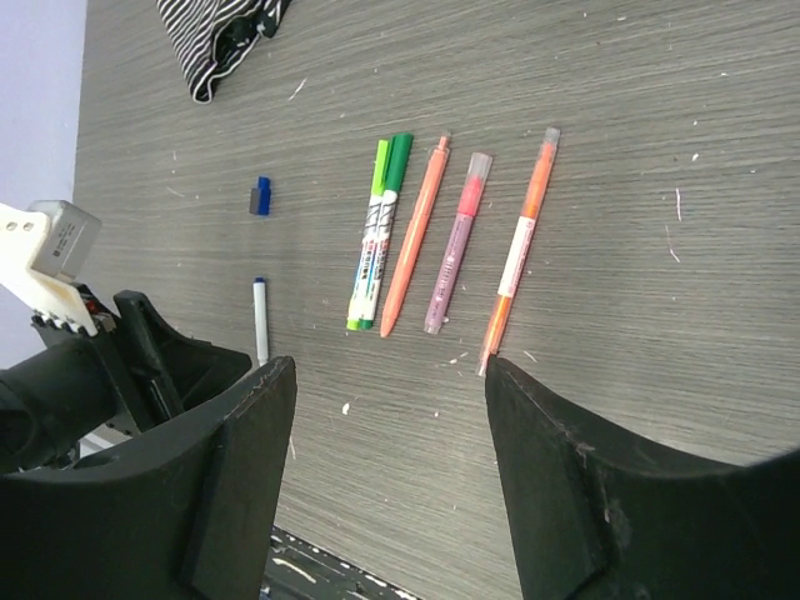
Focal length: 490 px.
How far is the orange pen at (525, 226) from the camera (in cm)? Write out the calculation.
Actual size ~ 15.2 cm
Endpoints: (483, 373), (554, 127)
Size in the image = sqrt((554 - 483)**2 + (373 - 127)**2) = 256 px
Depth = focal length * actual size / size in the image = 490 * 15.2 / 256 = 29.1 cm
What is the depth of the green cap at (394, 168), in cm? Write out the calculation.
Actual size ~ 4.0 cm
Endpoints: (390, 190), (403, 133)
Size in the image = sqrt((403 - 390)**2 + (190 - 133)**2) = 58 px
Depth = focal length * actual size / size in the image = 490 * 4.0 / 58 = 33.8 cm
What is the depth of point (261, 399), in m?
0.11
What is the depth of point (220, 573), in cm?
8.8
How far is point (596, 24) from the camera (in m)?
0.28
